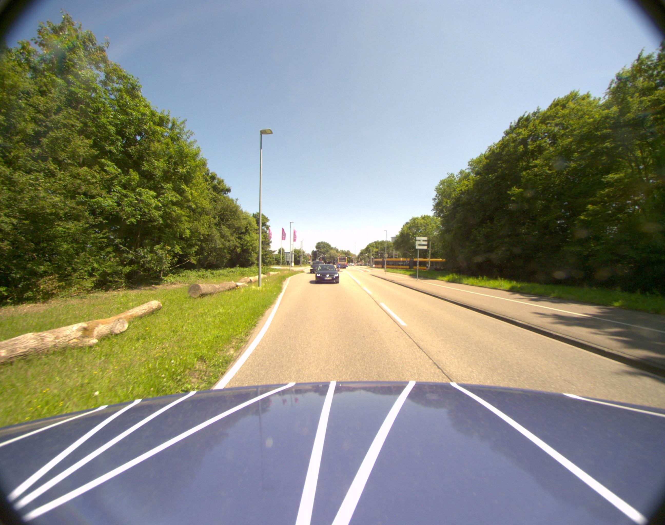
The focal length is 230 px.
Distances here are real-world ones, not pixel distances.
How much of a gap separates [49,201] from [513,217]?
34.8 meters

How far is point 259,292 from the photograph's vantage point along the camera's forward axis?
1030 centimetres

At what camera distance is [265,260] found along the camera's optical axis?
34.7 meters

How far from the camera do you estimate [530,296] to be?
11.3m

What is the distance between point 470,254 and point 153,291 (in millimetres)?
26084

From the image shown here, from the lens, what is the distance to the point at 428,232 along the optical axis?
76.3 metres

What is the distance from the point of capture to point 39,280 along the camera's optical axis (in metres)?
8.10

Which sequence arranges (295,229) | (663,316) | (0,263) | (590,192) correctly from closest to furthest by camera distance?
(663,316)
(0,263)
(590,192)
(295,229)

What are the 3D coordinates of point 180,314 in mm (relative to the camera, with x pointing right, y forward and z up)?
(-4570, 6961, -1487)

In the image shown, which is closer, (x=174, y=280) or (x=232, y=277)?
(x=174, y=280)

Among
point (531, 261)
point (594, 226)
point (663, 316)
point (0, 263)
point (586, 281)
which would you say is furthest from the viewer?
point (531, 261)

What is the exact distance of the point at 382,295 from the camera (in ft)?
40.9

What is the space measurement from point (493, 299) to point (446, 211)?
1214 inches

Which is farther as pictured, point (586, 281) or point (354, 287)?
point (586, 281)

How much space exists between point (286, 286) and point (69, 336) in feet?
40.4

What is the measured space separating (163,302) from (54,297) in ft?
9.96

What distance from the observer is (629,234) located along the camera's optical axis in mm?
12567

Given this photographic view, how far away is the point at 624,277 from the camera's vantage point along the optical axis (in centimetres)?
1358

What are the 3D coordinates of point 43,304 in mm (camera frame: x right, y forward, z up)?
(-10084, 8100, -1364)

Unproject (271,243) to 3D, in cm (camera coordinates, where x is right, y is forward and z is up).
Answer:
(-962, 3630, 338)

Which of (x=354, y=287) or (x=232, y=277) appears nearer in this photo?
(x=354, y=287)

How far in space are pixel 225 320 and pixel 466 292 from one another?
519 inches

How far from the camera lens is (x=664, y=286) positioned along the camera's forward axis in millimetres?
11946
